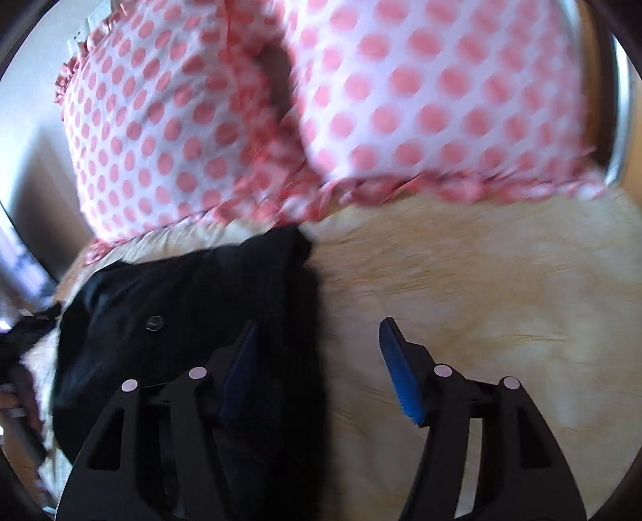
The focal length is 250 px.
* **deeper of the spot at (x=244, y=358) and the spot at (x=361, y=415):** the spot at (x=361, y=415)
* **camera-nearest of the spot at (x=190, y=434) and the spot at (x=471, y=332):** the spot at (x=190, y=434)
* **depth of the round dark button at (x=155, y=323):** 5.6 in
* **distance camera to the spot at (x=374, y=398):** 4.6 in
